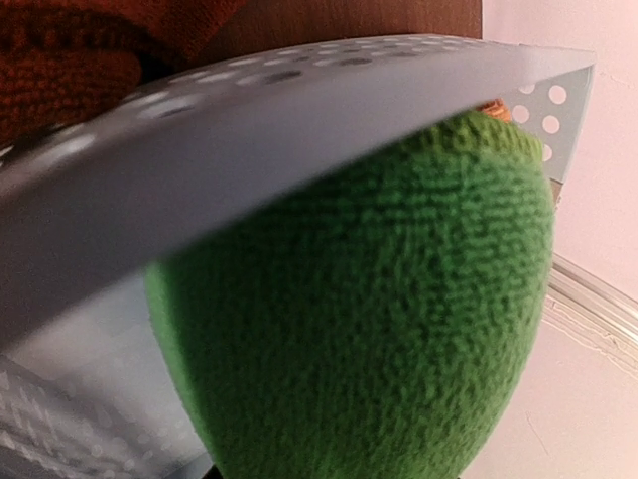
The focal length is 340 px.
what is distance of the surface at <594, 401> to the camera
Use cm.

The surface at <594, 401> has a depth from the camera of 23.9 cm.

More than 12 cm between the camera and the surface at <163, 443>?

Yep.

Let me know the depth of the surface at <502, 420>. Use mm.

From the lens, the surface at <502, 420> is about 259 mm away.

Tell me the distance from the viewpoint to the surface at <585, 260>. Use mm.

In camera coordinates, the surface at <585, 260> has a depth of 271 mm.

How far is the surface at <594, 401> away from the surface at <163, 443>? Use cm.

distance from the surface at <594, 401> to the surface at <163, 443> is roughly 37.6 cm

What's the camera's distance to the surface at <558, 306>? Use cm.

Relative to the camera, the surface at <558, 306> sits at a depth of 30.6 cm.

